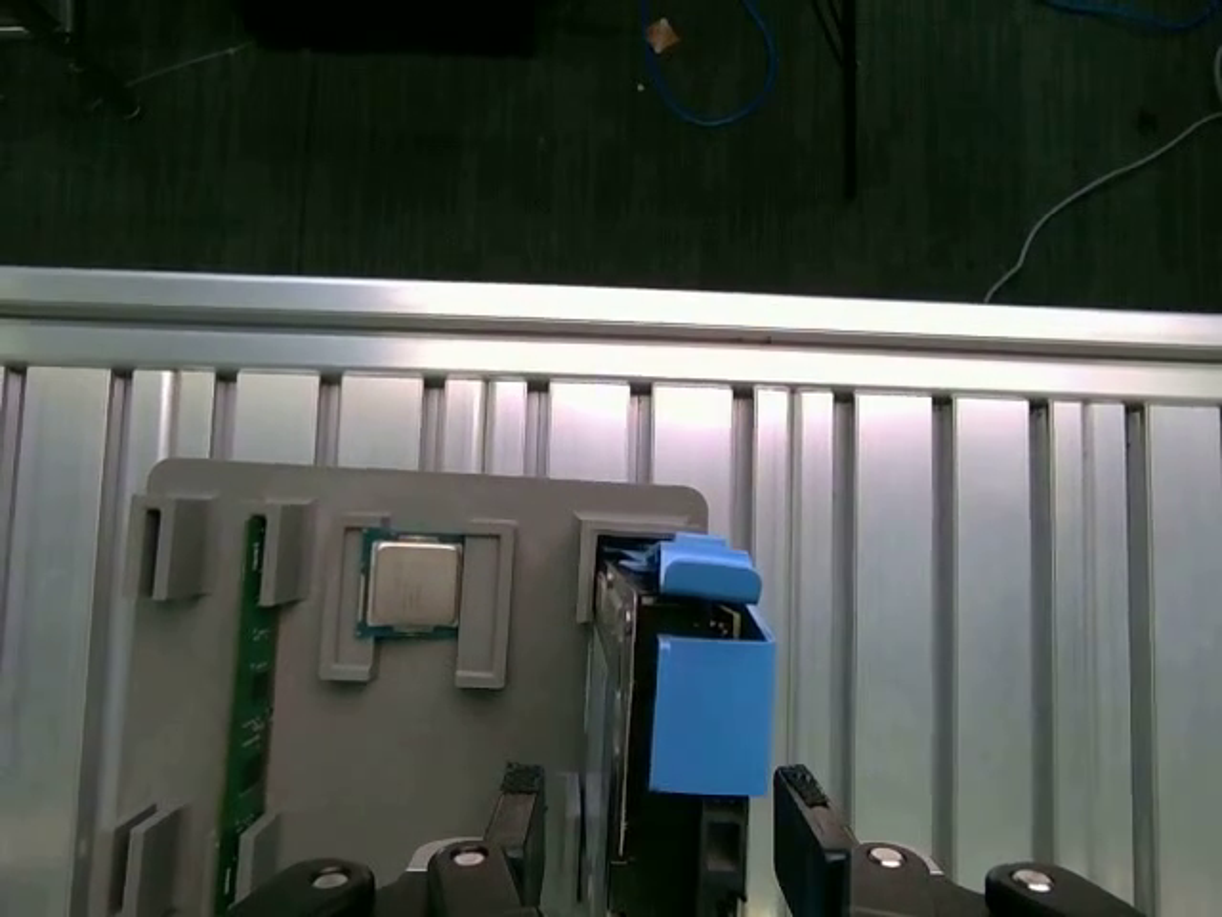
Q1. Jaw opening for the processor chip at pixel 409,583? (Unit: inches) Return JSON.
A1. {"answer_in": 1.2}

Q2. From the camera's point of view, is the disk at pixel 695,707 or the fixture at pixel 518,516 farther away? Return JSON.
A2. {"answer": "fixture"}

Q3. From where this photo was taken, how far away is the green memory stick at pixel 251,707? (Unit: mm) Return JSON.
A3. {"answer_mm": 252}

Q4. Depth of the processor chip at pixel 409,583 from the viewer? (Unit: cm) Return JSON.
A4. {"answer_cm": 26.3}

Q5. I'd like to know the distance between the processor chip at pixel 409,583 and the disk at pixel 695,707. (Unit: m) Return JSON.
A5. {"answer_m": 0.161}

